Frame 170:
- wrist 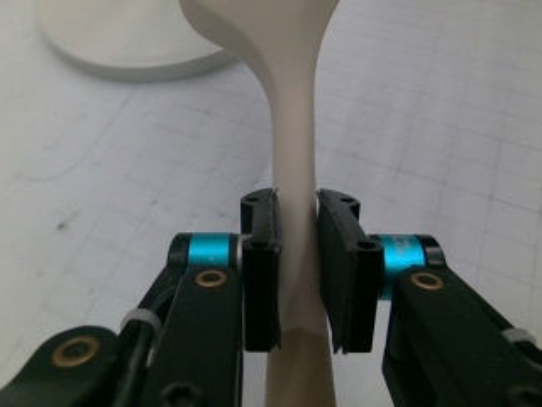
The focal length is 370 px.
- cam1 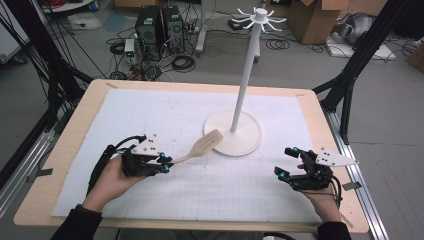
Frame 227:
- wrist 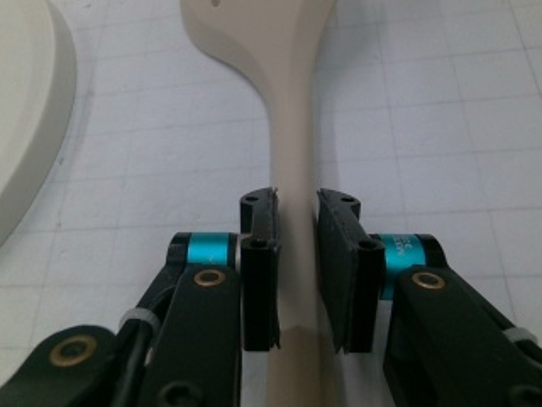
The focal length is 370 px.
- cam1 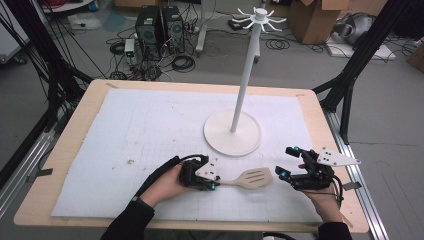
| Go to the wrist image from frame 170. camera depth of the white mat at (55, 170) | 21.6 centimeters |
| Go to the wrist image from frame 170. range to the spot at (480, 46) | 24.2 centimeters |
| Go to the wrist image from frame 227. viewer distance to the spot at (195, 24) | 14.4 centimeters |
